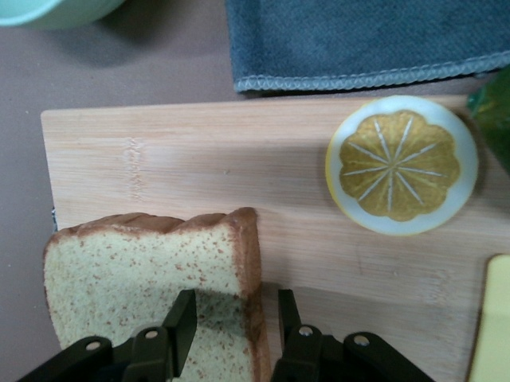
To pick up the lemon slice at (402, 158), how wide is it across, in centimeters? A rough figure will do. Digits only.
6
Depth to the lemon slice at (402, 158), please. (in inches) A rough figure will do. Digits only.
5
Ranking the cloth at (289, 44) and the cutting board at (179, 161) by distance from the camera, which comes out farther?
cutting board
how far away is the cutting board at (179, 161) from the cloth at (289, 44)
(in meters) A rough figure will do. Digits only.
0.08
